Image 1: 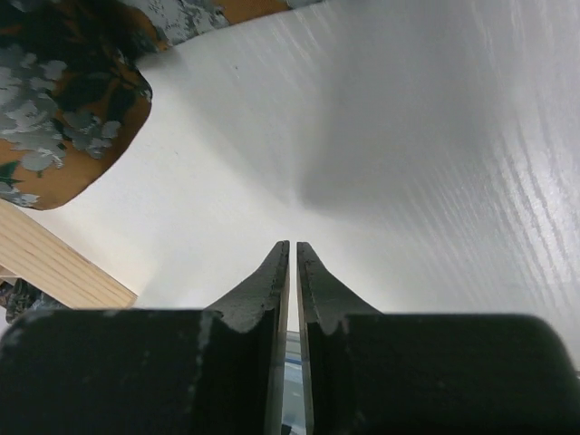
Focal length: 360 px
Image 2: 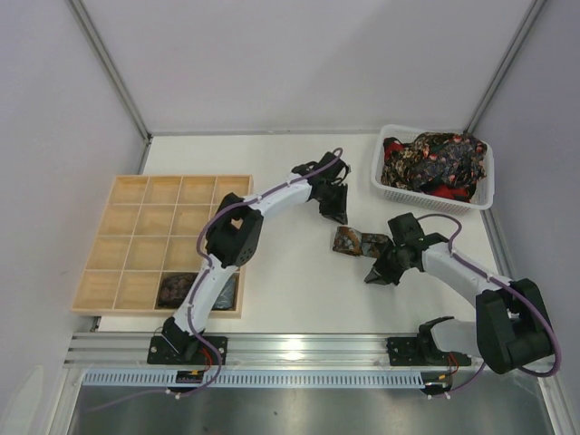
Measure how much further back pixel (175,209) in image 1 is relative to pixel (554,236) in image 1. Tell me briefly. Pixel (175,209) in image 1 is farther by 0.102 meters.
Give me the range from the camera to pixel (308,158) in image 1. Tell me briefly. 0.154 meters from the camera.
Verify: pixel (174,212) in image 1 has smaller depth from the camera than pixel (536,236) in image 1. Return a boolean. false
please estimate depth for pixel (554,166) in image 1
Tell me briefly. About 0.113 meters from the camera.
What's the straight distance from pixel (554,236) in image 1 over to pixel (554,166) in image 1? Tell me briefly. approx 0.034 meters
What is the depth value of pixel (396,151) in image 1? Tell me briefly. Depth: 0.134 meters.
